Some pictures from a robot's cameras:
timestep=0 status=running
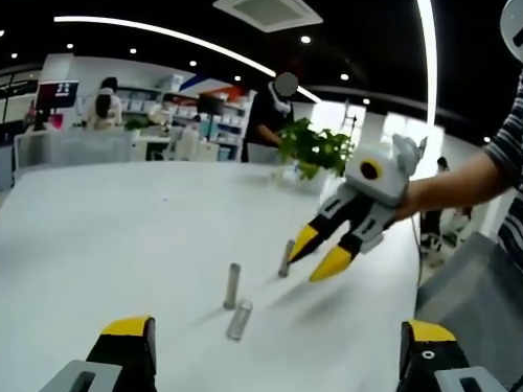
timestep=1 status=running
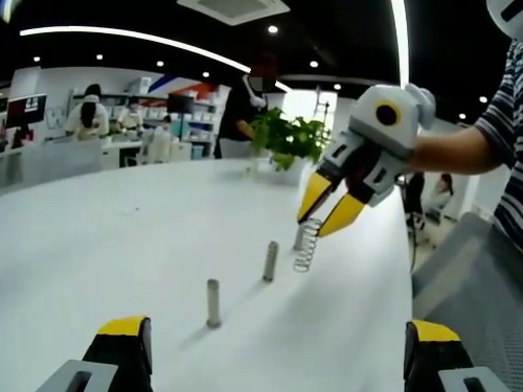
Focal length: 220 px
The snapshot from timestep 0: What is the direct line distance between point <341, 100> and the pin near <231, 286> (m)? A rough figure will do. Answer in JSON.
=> {"value_m": 5.7}
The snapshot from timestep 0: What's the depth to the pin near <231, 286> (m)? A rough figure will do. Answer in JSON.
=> {"value_m": 0.2}
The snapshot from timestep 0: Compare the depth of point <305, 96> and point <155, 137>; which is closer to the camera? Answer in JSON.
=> {"value": "point <155, 137>"}
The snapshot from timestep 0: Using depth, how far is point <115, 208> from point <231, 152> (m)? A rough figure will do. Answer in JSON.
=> {"value_m": 5.0}
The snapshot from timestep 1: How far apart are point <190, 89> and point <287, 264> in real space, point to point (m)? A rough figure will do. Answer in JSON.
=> {"value_m": 5.8}
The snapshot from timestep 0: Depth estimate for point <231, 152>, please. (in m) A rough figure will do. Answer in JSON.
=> {"value_m": 5.3}
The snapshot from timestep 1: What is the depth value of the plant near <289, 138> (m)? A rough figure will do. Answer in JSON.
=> {"value_m": 0.9}
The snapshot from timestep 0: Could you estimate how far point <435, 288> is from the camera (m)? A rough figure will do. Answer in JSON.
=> {"value_m": 0.3}
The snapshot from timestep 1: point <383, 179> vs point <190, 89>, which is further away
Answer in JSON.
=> {"value": "point <190, 89>"}
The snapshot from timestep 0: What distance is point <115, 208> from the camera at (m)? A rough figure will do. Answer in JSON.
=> {"value_m": 0.4}
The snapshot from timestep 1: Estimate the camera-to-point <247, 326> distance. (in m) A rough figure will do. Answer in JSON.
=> {"value_m": 0.2}
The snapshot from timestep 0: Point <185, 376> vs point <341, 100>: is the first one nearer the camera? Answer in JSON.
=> {"value": true}
